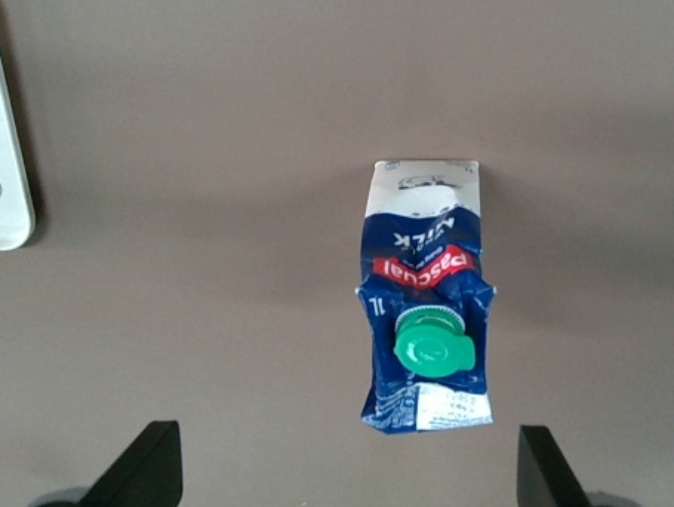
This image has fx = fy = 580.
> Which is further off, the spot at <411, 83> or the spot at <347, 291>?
the spot at <347, 291>
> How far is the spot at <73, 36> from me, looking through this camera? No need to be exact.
approx. 42 cm
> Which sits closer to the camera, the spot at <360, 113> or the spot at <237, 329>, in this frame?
the spot at <360, 113>
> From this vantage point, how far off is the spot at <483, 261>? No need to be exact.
approx. 44 cm
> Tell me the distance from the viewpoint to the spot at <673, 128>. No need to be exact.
approx. 37 cm
